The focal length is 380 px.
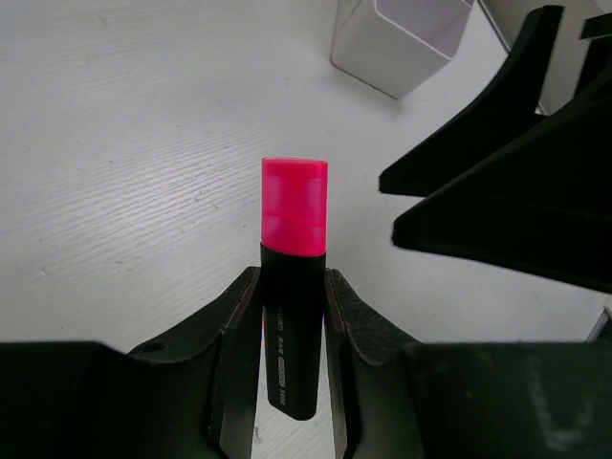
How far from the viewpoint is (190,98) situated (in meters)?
0.284

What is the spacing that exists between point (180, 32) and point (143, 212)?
0.501 ft

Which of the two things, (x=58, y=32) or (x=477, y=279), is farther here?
(x=477, y=279)

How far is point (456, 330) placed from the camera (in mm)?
351

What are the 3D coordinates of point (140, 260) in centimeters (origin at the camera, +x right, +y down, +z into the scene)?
(-10.8, 1.6, 23.8)

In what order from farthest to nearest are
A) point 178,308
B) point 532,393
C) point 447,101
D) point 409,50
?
1. point 447,101
2. point 409,50
3. point 178,308
4. point 532,393

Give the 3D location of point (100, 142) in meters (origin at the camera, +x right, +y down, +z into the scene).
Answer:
(-0.137, -0.061, 0.245)

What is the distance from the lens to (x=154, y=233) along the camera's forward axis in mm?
246

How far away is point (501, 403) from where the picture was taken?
0.100 ft

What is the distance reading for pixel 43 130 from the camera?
231 millimetres

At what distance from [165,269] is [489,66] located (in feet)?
1.628

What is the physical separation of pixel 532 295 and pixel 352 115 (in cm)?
28.6

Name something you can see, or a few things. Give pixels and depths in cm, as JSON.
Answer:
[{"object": "pink-capped highlighter", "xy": [295, 215], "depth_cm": 12.6}, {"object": "white tray", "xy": [402, 38], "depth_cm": 32.2}]

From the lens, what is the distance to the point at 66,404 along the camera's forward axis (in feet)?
0.108

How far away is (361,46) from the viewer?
13.23 inches

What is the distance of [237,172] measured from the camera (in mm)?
286

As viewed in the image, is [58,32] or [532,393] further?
[58,32]

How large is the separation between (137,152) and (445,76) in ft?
1.208
